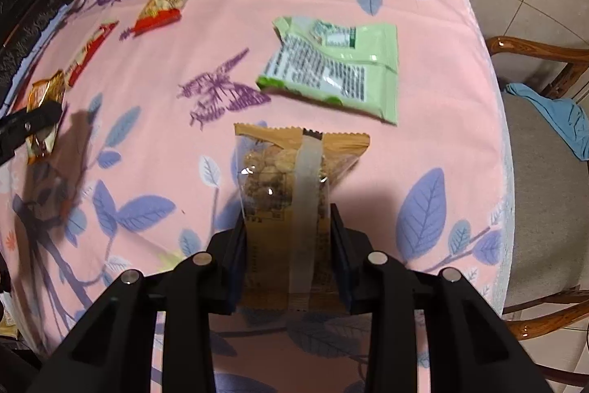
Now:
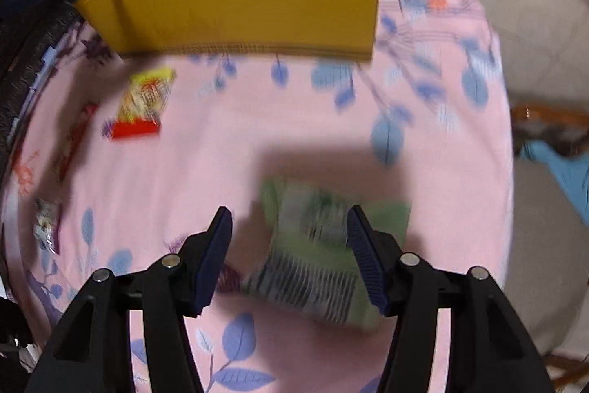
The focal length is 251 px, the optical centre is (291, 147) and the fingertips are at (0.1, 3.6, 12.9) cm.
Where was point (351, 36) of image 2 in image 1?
out of view
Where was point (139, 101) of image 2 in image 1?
[162, 2]
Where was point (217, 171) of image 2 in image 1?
[234, 26]
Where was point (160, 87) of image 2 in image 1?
out of view
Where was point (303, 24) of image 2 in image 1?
out of view
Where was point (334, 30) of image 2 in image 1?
out of view
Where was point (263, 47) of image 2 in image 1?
out of view
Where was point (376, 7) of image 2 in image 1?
out of view
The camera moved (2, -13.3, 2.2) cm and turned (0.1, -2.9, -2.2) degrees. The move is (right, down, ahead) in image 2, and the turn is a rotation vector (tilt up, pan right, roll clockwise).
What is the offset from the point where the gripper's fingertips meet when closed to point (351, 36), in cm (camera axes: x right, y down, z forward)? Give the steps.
Match in image 1: out of view, so can't triangulate
Depth ≈ 18.3 cm
Right of the camera ≈ 4.8 cm
Down from the camera ≈ -8.9 cm
From the fingertips = (right, down, depth) - fingertips = (4.8, -8.9, 18.3) - (0.1, 3.6, 12.9) = (4.7, -12.5, 5.4) cm
Is that point where the fingertips would close? no
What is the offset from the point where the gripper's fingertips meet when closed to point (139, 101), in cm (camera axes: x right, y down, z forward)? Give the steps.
Match in image 1: (162, 2)
Lens distortion: too large to triangulate
Depth ≈ 22.2 cm
Right of the camera ≈ -15.6 cm
Down from the camera ≈ -4.7 cm
From the fingertips = (right, down, depth) - fingertips = (-15.6, -4.7, 22.2) - (0.1, 3.6, 12.9) = (-15.7, -8.3, 9.3) cm
Is that point where the fingertips would close? no
